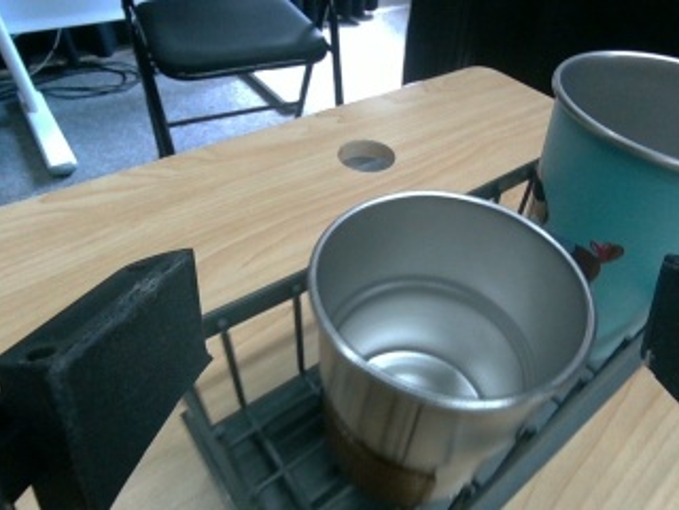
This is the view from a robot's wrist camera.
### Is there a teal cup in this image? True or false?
true

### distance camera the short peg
I'd need a view that shows the short peg, and this one doesn't.

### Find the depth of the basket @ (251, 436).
That's 185mm.

